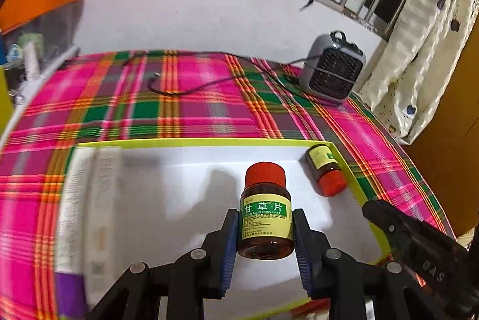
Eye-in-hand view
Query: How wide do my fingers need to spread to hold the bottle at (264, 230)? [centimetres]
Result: 2.9 centimetres.
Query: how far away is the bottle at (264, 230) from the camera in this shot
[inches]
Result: 3.9 inches.
